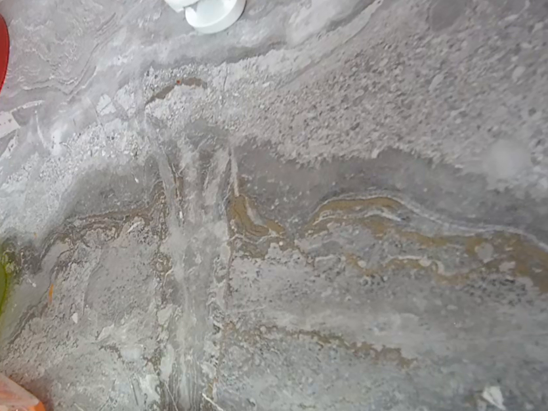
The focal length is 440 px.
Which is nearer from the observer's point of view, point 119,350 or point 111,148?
point 119,350

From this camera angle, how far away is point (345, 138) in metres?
0.200

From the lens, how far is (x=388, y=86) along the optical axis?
0.648ft

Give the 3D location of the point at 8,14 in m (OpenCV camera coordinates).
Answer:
(-0.213, -0.147, 0.330)

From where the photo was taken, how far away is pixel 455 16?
0.193 metres

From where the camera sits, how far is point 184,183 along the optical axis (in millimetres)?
229

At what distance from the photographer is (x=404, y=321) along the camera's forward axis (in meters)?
0.178

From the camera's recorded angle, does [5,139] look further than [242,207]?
Yes

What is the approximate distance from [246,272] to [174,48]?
124 mm

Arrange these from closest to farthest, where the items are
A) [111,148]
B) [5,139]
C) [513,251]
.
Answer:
[513,251] → [111,148] → [5,139]

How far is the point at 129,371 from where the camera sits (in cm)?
22.2

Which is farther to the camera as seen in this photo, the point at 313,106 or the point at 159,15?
the point at 159,15

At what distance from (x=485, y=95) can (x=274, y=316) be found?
10.6 centimetres

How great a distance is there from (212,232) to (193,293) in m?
0.030

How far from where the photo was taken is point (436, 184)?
184mm

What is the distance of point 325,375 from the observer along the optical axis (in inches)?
7.25

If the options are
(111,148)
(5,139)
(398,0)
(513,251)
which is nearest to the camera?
(513,251)

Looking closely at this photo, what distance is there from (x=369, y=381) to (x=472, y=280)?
0.048 meters

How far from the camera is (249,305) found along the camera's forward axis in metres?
0.202

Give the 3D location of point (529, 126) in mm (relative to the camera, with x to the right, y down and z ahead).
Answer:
(79, -22, 177)

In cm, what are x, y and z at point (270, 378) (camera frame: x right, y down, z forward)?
(-0.2, 7.0, 19.2)

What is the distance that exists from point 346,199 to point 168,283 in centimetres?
9.4

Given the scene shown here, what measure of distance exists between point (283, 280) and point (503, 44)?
10.7 centimetres
